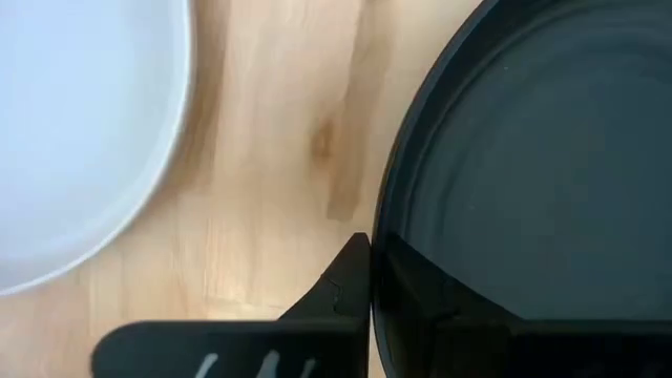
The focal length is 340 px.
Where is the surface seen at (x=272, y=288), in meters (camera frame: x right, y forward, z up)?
(-0.029, 0.149, -0.042)

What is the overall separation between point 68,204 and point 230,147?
2.70 inches

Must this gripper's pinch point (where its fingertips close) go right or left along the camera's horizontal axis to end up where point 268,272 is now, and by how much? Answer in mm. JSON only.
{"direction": "left", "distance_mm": 41}

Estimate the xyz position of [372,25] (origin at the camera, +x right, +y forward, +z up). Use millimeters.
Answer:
(12, 125, 62)

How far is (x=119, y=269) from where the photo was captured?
0.143m

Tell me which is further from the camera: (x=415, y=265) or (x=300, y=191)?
(x=300, y=191)

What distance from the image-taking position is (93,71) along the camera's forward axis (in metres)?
0.123

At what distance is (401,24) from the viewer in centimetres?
12.6

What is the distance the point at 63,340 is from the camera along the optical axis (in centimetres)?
15.0

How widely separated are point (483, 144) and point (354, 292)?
81 mm

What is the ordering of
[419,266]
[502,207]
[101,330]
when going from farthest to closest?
1. [101,330]
2. [502,207]
3. [419,266]

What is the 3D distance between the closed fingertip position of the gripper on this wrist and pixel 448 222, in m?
0.035

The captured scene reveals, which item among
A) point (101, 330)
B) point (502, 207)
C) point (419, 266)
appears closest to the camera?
point (419, 266)

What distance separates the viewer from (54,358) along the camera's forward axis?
15.2 cm

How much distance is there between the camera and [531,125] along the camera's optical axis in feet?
0.396

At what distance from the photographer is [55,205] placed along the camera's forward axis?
134 millimetres

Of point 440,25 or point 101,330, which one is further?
point 101,330

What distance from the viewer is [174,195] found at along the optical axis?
0.137 m

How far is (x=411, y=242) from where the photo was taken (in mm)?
120

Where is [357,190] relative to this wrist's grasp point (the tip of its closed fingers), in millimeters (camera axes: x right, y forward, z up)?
(-2, 31, 20)

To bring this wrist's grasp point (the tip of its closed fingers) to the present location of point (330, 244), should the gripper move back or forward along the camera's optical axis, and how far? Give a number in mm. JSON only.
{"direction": "forward", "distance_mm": 36}

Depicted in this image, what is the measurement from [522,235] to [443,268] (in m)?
0.033

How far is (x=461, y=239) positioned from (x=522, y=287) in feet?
0.109

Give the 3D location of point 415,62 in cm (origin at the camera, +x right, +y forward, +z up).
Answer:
(2.9, 12.9, 5.0)

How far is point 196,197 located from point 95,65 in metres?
0.059

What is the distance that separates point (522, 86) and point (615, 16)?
0.037m
